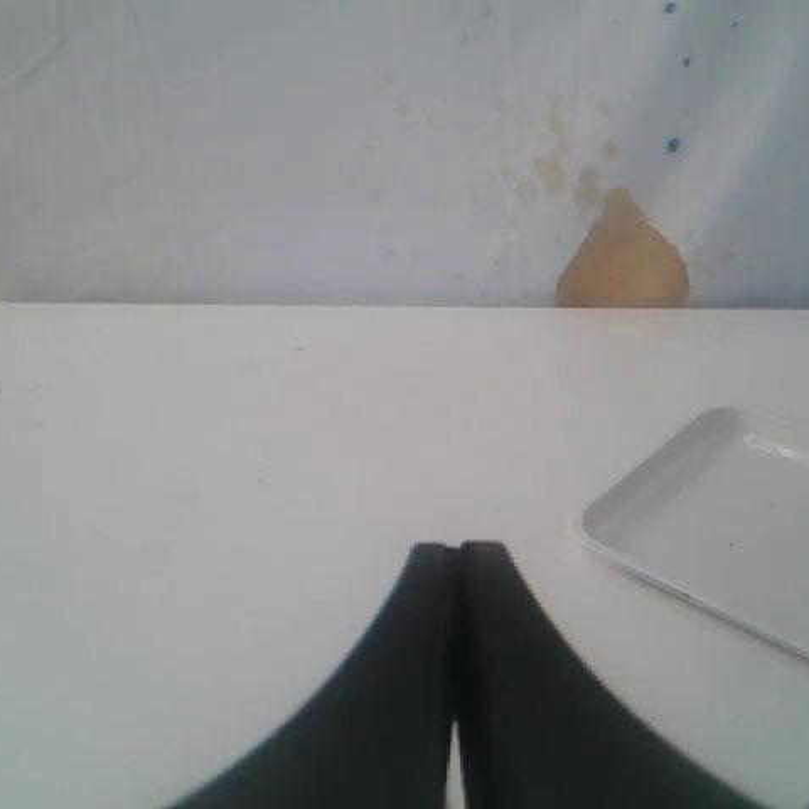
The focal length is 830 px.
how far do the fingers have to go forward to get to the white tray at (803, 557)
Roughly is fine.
approx. 26 centimeters
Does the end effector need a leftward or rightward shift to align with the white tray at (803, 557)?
right
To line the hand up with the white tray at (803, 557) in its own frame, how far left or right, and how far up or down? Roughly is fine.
right 18 centimeters, down 16 centimeters
